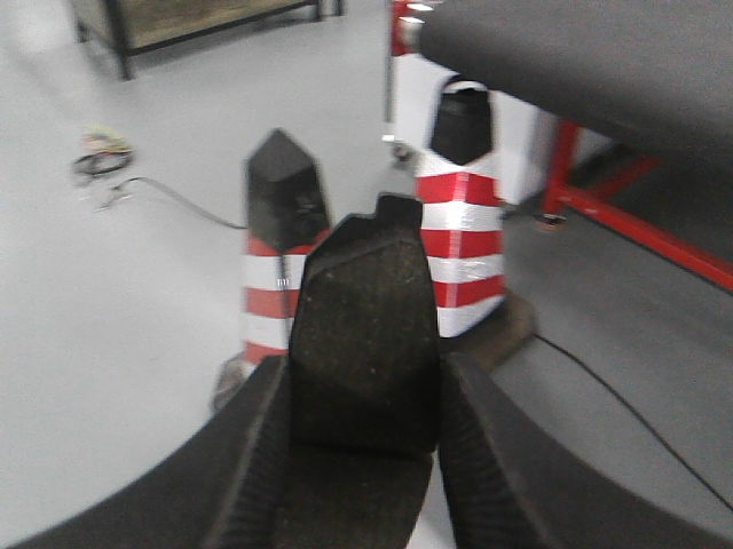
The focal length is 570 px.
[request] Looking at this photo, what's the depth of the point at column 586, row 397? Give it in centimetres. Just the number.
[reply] 131
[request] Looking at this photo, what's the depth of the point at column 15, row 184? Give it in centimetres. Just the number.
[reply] 201
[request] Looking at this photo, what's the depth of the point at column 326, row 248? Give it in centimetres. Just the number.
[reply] 14
